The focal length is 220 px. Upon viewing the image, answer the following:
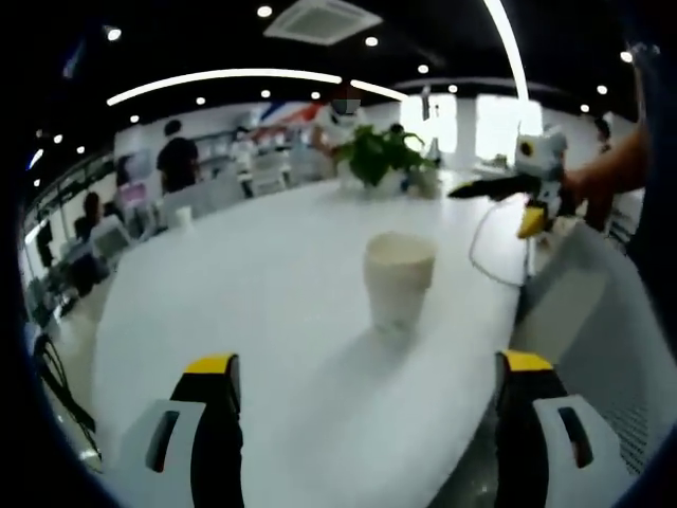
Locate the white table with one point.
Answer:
[254,296]

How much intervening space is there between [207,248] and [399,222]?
23.75 inches

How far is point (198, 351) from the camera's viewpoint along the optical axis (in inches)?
9.88

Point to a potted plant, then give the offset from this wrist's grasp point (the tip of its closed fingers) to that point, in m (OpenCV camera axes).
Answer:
[381, 159], offset (0.087, -0.455, 0.710)

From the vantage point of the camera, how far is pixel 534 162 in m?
0.220

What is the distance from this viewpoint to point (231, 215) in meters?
0.906

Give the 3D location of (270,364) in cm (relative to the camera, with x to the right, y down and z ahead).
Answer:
(-11.3, 13.0, 24.6)

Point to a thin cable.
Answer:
[473,261]

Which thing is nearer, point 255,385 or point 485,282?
point 255,385

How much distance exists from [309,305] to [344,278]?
0.090 meters

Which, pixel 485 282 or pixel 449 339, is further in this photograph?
pixel 485 282

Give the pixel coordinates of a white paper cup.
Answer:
(399, 277)

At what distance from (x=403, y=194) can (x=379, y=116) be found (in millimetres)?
6739

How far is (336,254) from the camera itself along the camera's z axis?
19.69 inches

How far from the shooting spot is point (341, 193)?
108.8 cm

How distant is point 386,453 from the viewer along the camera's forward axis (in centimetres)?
14.9

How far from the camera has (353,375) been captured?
0.234 m

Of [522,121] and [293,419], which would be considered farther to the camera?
[522,121]

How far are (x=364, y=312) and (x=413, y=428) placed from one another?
0.186 m

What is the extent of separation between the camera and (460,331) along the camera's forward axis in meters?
0.275

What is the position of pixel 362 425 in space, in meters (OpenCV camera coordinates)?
(0.002, 0.161, 0.178)
